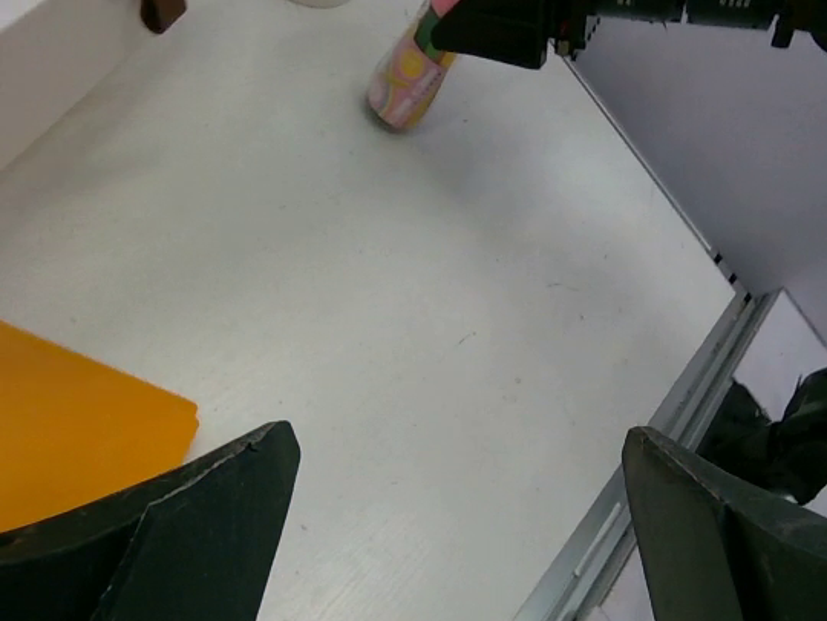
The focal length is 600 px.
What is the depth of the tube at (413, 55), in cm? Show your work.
Physical size ≈ 4.0 cm
Opposite edges: (396, 44), (444, 76)
Size in the image = √((444 - 396)² + (76 - 44)²) = 58 px
Distance = focal length · physical size / size in the image = 600 · 4.0 / 58 = 41.4 cm
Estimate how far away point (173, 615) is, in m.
0.095
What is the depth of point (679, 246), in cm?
63.9
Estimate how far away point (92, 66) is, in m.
0.257
